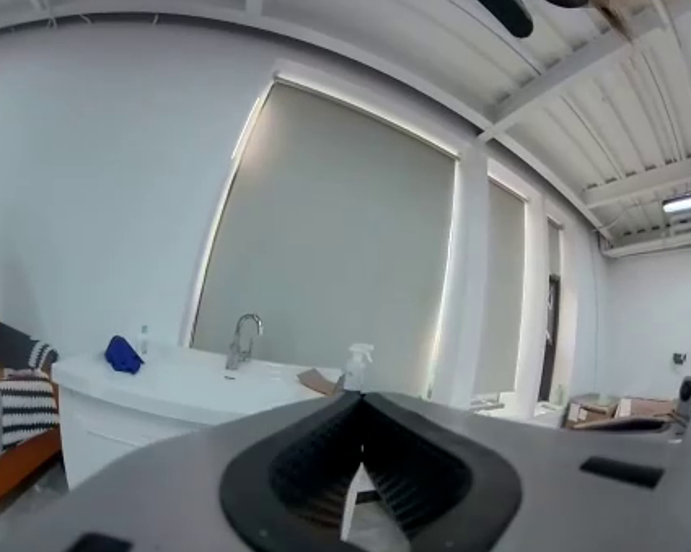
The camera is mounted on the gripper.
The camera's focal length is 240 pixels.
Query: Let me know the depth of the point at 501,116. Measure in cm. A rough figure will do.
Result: 158
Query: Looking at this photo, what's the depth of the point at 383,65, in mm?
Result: 1363
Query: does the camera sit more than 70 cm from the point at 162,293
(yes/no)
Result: Yes.
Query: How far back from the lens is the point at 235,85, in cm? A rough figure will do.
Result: 118
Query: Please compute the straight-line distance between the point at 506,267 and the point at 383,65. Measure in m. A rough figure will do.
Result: 1.97
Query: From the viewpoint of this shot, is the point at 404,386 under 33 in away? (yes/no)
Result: No.
